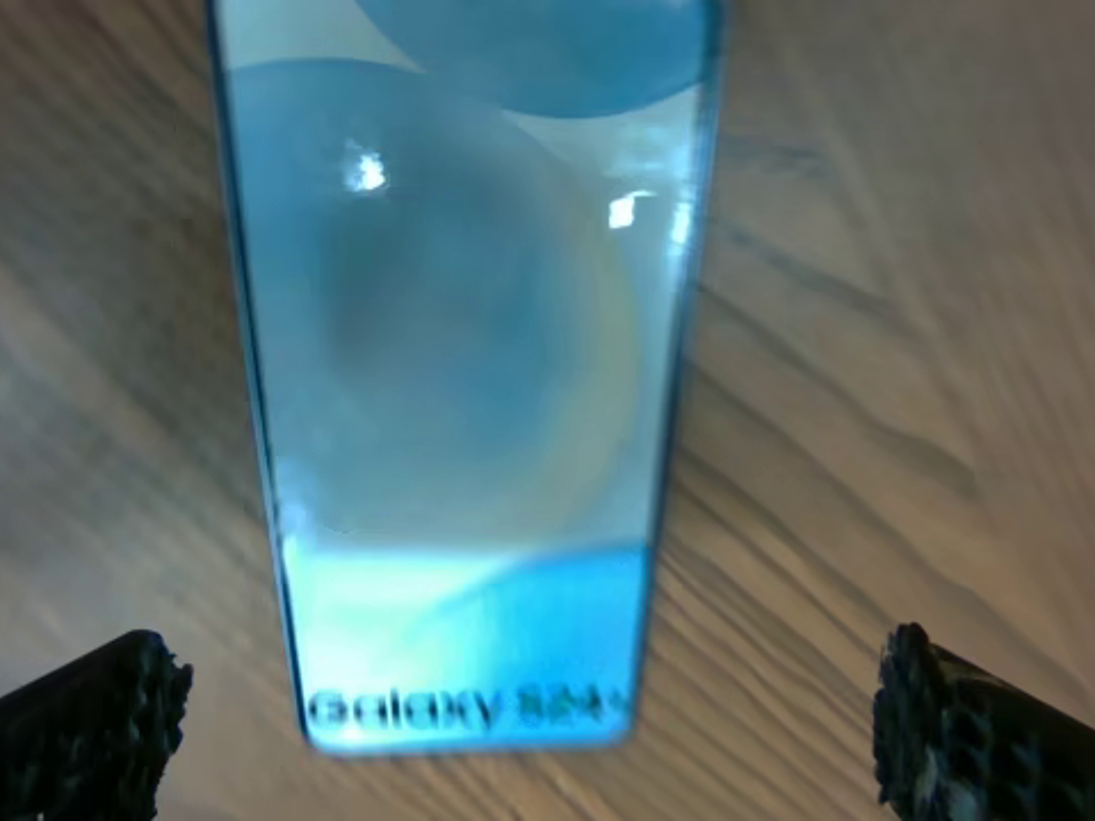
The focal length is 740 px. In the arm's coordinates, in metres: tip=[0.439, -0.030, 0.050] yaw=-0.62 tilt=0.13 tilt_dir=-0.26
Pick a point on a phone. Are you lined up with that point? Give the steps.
Phone: pixel (468, 140)
Spot straight below the gripper: (503, 489)
Gap right in the picture ≈ -0.005 m
Gap up in the picture ≈ 0.062 m
Picture right, in the arm's axes = (cos(yaw), sin(yaw)) = (cos(-0.62), sin(-0.62)) = (0.814, -0.581)
Picture up, in the arm's axes = (-sin(yaw), cos(yaw)) = (0.581, 0.814)
Move = gap right · picture right + gap up · picture up = -0.005 · (0.814, -0.581) + 0.062 · (0.581, 0.814) = (0.032, 0.053) m
Goal = tip + move = (0.439, -0.030) + (0.032, 0.053) = (0.471, 0.023) m
Length of the move = √(0.032² + 0.053²) = 0.062 m
Lined up (within 0.02 m)? 0.062 ≥ 0.02, so no
